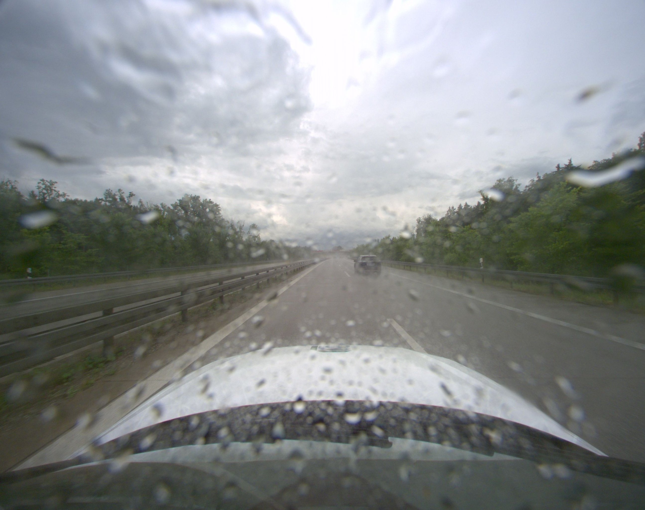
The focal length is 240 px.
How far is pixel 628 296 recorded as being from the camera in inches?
338

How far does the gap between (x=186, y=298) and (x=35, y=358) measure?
268 cm

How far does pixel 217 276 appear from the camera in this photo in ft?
23.7

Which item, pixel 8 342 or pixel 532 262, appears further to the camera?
pixel 532 262

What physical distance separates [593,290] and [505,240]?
7.75 meters

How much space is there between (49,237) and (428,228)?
32.8 meters

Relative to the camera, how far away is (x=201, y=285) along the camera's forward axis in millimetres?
6763

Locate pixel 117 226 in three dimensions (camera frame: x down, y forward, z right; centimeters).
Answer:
(-237, 2112, -1835)

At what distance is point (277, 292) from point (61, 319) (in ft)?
24.0

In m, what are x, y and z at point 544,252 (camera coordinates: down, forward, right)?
(-0.03, 12.33, 11.10)

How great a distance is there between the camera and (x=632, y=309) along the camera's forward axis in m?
6.17

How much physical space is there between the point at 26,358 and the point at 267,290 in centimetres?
882

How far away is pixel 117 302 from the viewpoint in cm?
396

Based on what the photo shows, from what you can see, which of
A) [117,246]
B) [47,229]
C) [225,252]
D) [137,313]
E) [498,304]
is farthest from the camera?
[225,252]

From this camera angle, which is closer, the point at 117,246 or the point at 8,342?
the point at 8,342

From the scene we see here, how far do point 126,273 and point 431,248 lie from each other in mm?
29035

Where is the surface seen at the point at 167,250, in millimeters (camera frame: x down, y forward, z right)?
(-377, 28761, -18971)

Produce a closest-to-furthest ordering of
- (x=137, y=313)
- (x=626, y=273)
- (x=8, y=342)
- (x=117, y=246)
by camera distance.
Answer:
(x=8, y=342), (x=137, y=313), (x=626, y=273), (x=117, y=246)

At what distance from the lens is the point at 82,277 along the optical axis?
50.8ft

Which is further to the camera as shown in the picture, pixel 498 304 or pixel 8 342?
pixel 498 304

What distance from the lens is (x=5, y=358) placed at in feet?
8.09

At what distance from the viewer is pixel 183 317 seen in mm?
6404

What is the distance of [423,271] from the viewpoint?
72.2ft
